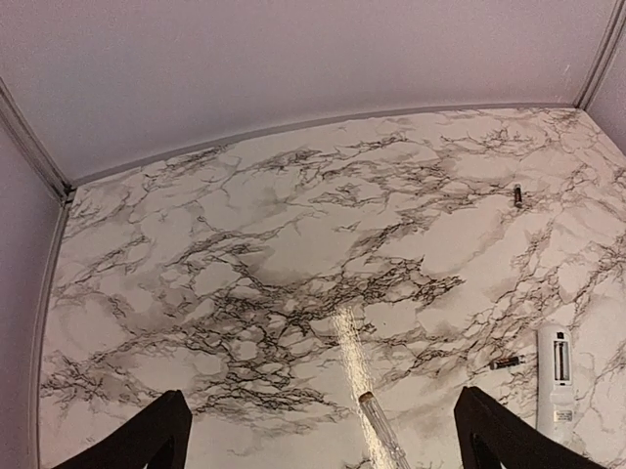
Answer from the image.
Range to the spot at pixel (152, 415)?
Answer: The spot at pixel (152, 415) sits about 0.074 metres away.
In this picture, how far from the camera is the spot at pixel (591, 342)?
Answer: Somewhere near 0.300 metres.
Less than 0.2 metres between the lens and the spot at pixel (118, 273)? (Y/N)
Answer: N
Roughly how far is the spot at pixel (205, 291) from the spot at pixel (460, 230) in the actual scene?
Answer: Looks like 0.323 metres.
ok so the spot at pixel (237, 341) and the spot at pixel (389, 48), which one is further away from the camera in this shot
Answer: The spot at pixel (389, 48), by depth.
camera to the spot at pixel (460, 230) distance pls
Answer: 0.400 metres, roughly.
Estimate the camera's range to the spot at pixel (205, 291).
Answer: It's roughly 0.366 metres from the lens.
